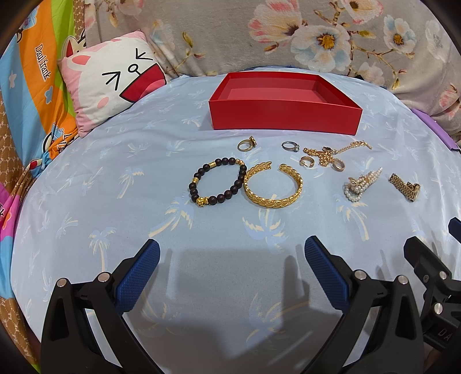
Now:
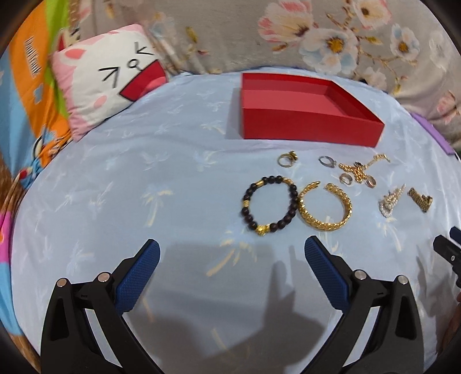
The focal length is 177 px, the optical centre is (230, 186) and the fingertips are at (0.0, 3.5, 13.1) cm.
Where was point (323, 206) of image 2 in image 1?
[272, 185]
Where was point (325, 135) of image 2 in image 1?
[296, 123]
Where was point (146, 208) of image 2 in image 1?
[121, 186]
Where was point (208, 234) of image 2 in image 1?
[159, 204]
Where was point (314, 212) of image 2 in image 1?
[259, 190]
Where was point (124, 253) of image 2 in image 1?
[99, 219]
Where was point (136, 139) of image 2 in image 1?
[128, 134]
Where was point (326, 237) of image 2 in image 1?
[266, 214]
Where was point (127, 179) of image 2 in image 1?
[113, 164]
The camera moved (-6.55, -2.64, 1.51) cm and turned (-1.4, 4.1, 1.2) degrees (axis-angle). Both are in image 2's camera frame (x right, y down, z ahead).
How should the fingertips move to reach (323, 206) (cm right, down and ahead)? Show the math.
Same point in image 1: (272, 185)
Lens distortion: too large to triangulate
Estimated depth ≈ 16.3 cm
Right of the camera ≈ 9.5 cm
Down from the camera ≈ 2.0 cm
Offset = (right, down, depth) - fingertips = (9.5, 2.0, 16.3) - (0.0, 3.5, 13.1) = (9.5, -1.5, 3.2) cm
Would closing now pinch that exact spot? no
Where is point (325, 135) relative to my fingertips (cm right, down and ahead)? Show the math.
Same point in image 1: (296, 123)
Lens distortion: too large to triangulate
Estimated depth ≈ 22.8 cm
Right of the camera ≈ 14.1 cm
Down from the camera ≈ -7.6 cm
Offset = (right, down, depth) - fingertips = (14.1, -7.6, 22.8) - (0.0, 3.5, 13.1) = (14.1, -11.1, 9.7) cm
Would closing now pinch that exact spot? no
